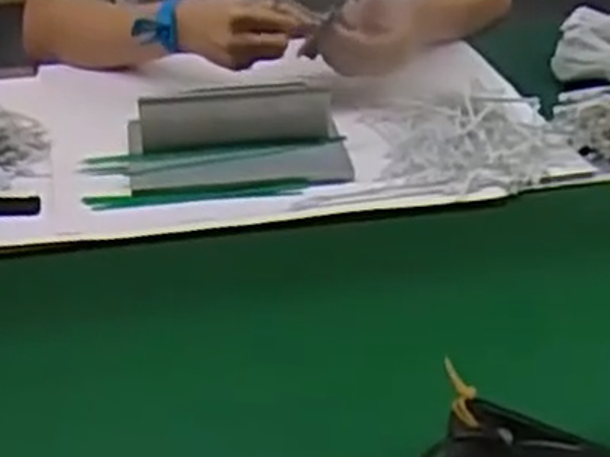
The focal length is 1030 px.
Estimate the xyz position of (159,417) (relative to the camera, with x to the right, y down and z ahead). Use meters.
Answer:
(-0.156, 0.202, 1.096)

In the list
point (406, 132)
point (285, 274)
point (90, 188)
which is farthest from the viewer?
point (285, 274)

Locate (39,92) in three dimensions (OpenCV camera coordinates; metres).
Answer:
(-0.274, -0.141, 1.060)

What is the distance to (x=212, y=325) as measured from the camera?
1.08 metres

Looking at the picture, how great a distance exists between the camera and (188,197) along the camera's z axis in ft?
2.90

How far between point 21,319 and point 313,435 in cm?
34.1

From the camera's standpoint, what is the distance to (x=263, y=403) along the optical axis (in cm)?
110.8

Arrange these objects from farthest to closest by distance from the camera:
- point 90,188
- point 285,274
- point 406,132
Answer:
point 285,274, point 406,132, point 90,188

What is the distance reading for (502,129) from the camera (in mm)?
937

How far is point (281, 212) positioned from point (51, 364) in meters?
0.34

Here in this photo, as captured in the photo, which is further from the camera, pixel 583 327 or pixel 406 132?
pixel 583 327

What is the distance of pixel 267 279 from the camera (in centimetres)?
106.6

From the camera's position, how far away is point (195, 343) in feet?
3.56

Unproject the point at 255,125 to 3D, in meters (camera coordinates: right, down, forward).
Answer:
(-0.045, -0.095, 0.948)

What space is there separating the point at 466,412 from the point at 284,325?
63.8cm

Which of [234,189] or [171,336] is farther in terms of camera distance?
[171,336]

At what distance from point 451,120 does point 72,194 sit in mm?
351

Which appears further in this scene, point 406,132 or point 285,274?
point 285,274

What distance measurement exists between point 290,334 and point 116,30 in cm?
36.9

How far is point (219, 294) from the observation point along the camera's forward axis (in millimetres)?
1074

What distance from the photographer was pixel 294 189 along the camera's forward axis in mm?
889

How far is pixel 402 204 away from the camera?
2.893ft

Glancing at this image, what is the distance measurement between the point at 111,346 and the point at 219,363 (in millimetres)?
116
